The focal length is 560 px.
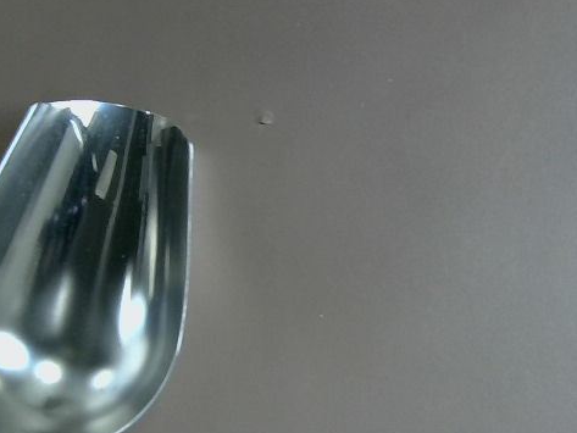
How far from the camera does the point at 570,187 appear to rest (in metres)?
0.271

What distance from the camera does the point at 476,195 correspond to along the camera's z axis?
10.58 inches

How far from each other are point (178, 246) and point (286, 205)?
5.3cm

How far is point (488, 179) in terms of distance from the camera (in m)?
0.269

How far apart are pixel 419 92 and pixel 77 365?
0.638 ft

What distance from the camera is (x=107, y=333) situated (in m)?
0.235

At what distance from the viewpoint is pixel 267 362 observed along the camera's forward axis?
26.4 cm

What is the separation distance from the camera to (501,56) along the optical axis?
26.9 cm

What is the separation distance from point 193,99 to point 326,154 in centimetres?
6.7

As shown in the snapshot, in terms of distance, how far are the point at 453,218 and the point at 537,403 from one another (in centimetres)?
9.9

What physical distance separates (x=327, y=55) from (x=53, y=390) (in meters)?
0.190

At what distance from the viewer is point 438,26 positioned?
268mm

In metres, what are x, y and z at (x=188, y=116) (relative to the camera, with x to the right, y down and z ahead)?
(-0.046, -0.046, 0.264)

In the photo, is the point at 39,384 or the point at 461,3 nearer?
the point at 39,384

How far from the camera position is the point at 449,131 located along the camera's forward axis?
10.56 inches

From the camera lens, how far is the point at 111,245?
23.8 centimetres

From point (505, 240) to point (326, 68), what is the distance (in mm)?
118

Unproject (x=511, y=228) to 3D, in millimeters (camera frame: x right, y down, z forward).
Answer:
(107, 6, 270)

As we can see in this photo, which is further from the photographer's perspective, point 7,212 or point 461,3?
point 461,3

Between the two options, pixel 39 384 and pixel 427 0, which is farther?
pixel 427 0

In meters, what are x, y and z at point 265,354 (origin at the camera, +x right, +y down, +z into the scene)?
(-0.011, 0.065, 0.264)
